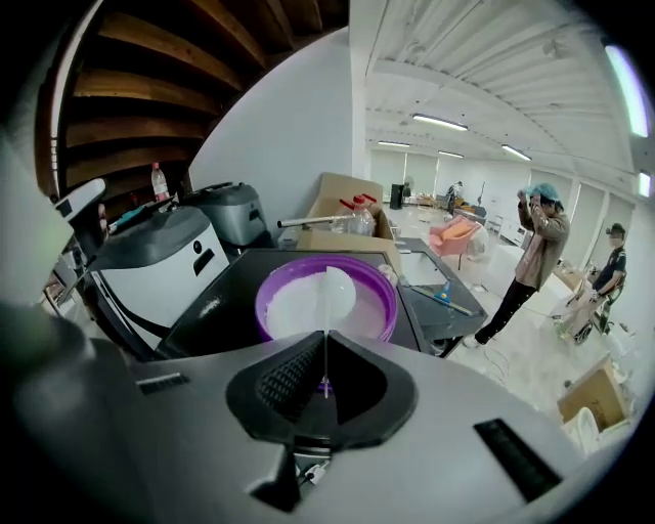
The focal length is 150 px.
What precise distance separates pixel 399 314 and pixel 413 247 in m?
1.115

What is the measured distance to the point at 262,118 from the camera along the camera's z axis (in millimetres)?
991

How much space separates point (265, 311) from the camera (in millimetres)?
181

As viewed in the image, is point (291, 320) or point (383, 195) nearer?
point (291, 320)

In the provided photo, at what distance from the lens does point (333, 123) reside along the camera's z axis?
1053 mm

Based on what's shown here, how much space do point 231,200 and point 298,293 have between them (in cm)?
99.1

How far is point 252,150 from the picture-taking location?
114.4 centimetres

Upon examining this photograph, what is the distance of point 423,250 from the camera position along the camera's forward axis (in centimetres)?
120.4

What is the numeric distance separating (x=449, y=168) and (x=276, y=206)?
612.1 centimetres

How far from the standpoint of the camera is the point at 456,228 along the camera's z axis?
7.400 feet

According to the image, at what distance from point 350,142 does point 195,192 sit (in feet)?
4.111

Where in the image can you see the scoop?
(328,292)

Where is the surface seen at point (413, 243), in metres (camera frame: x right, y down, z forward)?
(0.782, -0.122, 1.302)

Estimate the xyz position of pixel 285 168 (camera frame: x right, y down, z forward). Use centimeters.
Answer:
(-38.2, -78.4, 124.6)

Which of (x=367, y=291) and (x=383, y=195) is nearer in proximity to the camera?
(x=367, y=291)

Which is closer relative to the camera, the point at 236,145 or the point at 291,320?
the point at 291,320

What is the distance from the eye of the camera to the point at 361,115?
1.271m

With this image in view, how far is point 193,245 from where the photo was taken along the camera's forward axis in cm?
49.5
